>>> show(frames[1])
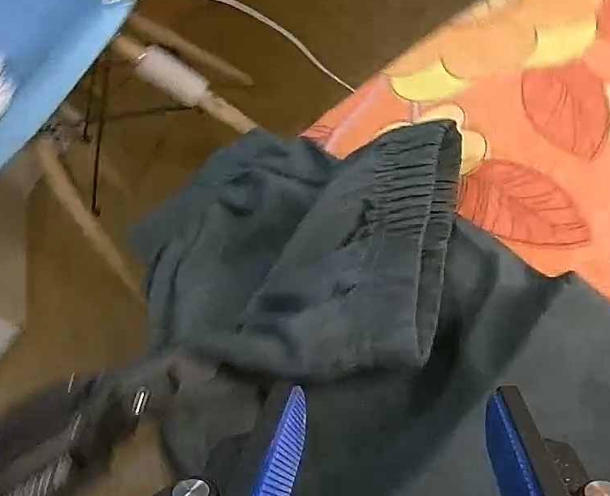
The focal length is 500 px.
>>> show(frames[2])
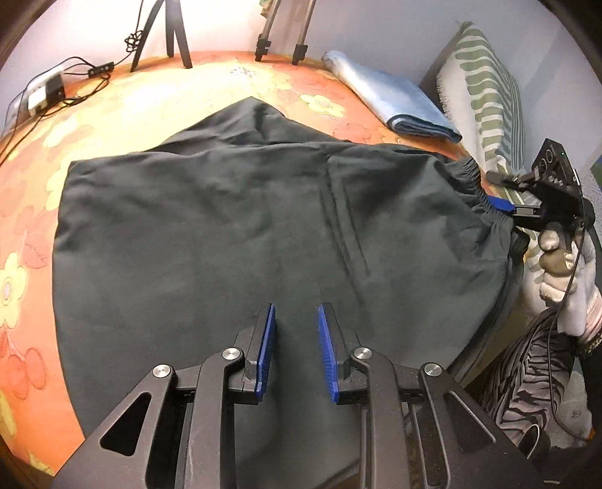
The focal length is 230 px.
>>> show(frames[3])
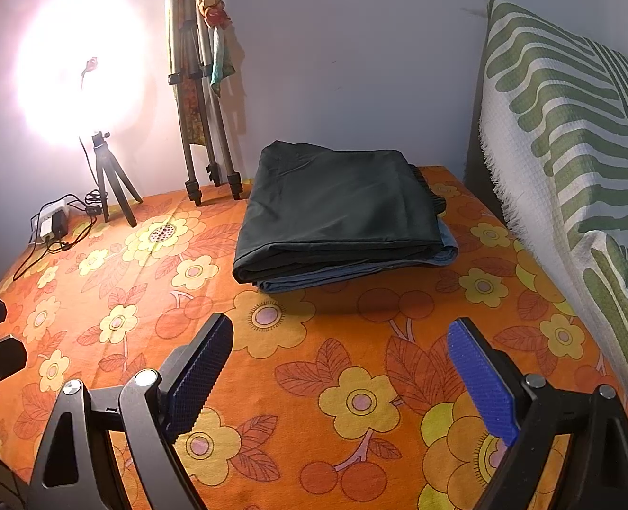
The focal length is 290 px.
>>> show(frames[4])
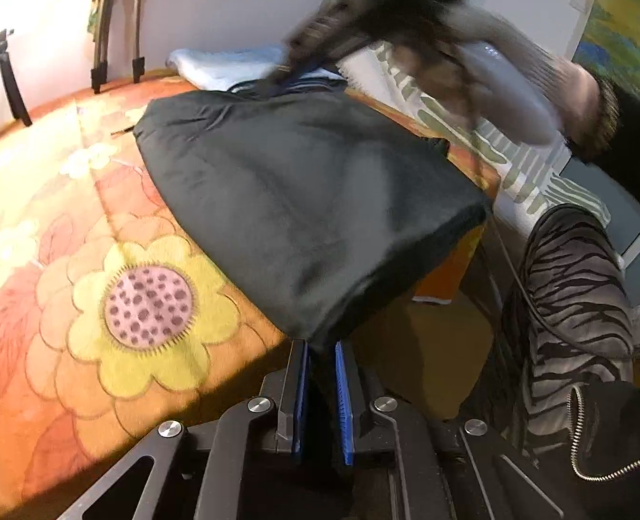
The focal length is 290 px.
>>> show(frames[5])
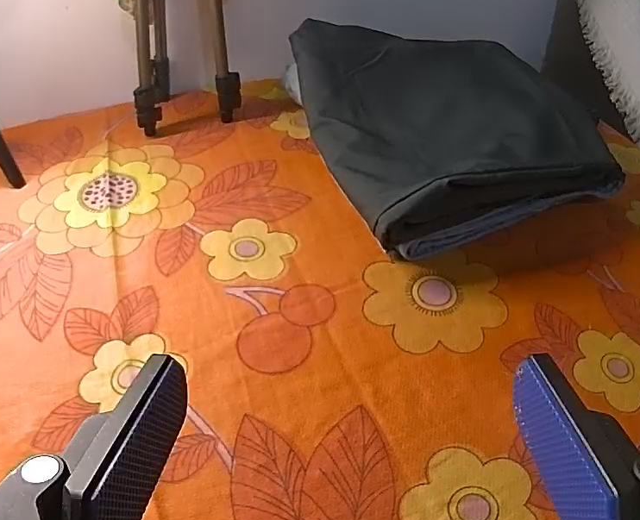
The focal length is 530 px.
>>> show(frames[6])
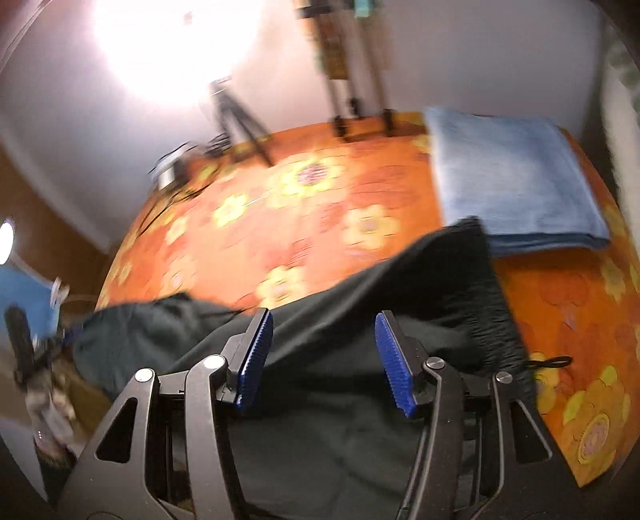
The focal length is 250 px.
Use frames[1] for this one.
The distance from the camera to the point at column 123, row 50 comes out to 23.2 inches.
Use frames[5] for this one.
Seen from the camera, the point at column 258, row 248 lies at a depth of 15.6 inches.
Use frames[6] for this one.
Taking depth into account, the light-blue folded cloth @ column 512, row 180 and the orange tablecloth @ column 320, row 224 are 10.6 inches apart.
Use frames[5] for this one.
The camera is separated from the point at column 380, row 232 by 13.9 inches.
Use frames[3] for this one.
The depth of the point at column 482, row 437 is 7.2 inches.
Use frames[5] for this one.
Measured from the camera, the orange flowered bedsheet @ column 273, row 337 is 13.2 inches away.
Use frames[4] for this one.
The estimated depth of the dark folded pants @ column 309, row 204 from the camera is 7.0 inches.
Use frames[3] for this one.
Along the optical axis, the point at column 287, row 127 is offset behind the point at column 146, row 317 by 9.1 inches.
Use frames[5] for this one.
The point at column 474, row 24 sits 26.6 inches from the camera.
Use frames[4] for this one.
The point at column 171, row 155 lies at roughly 8.0 inches from the camera.
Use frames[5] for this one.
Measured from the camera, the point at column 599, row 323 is 13.6 inches away.
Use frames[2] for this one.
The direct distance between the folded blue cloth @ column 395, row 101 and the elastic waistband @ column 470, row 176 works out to 8.5 inches.
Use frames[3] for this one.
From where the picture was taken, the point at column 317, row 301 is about 12.9 inches away.
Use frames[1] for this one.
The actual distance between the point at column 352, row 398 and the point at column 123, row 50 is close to 22.6 inches.
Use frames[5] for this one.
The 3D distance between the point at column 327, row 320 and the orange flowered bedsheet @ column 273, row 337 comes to 1.5 inches.
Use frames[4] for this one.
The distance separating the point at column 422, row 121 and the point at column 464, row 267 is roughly 14.1 inches.
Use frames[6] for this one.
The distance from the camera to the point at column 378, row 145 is 15.2 inches.
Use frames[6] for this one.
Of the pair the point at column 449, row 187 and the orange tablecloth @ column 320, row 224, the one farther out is the orange tablecloth @ column 320, row 224.
